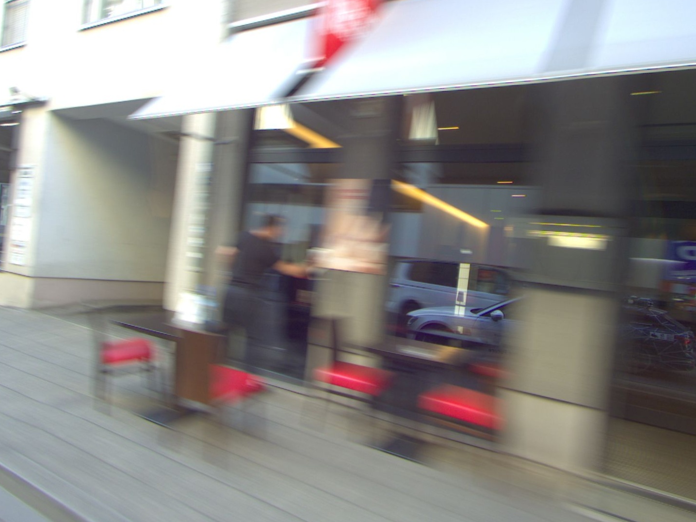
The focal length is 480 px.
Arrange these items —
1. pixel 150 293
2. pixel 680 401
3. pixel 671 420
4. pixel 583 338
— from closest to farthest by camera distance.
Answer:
1. pixel 583 338
2. pixel 671 420
3. pixel 680 401
4. pixel 150 293

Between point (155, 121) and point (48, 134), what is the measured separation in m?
4.50

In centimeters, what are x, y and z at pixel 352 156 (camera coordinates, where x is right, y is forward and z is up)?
(4, 450, 94)

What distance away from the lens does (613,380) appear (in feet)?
11.5

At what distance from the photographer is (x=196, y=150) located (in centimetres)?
556

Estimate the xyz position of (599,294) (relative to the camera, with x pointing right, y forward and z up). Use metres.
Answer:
(1.74, 3.35, -0.23)

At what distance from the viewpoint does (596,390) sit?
11.3 feet

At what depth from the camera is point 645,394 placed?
21.3 feet

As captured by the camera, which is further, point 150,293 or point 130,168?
point 150,293

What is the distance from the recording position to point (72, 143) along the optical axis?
7669 millimetres

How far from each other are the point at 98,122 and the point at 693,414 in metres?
9.34

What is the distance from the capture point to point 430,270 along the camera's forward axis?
12079 millimetres

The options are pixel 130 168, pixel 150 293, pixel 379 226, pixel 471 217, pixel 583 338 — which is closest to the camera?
pixel 583 338

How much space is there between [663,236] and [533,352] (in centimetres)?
596

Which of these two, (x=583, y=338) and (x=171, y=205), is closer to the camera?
(x=583, y=338)

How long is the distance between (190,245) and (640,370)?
6.10 metres

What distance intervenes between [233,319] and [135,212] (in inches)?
208

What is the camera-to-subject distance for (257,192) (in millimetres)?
5471

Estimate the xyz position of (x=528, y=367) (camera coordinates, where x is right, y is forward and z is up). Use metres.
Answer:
(1.36, 3.63, -0.78)

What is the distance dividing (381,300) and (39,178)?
20.0 feet

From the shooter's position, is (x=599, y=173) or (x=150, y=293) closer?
(x=599, y=173)

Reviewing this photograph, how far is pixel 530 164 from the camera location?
387 centimetres

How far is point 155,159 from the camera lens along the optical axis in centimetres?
904
